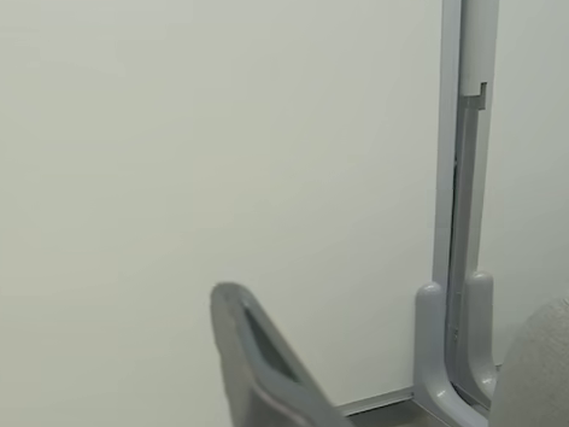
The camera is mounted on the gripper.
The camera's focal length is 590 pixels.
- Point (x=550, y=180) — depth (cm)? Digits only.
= 94.6
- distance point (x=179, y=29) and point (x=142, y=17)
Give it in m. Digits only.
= 0.043
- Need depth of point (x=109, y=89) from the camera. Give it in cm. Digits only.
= 63.9
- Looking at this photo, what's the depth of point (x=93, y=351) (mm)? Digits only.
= 704
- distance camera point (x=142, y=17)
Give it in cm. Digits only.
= 63.8
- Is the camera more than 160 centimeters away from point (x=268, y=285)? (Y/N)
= N
